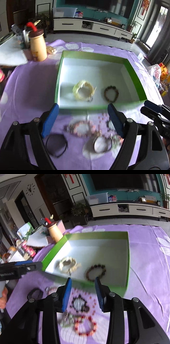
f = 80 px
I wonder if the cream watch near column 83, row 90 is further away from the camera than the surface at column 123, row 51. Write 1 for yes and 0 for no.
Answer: 0
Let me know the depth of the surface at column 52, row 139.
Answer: roughly 165 mm
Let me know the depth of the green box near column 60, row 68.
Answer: roughly 223 mm
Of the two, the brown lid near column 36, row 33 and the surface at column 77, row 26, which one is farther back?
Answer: the surface at column 77, row 26
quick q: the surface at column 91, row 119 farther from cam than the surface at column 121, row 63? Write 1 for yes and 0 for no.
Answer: 0
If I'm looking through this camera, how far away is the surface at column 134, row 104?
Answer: roughly 192 mm
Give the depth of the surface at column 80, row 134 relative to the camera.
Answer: roughly 188 mm
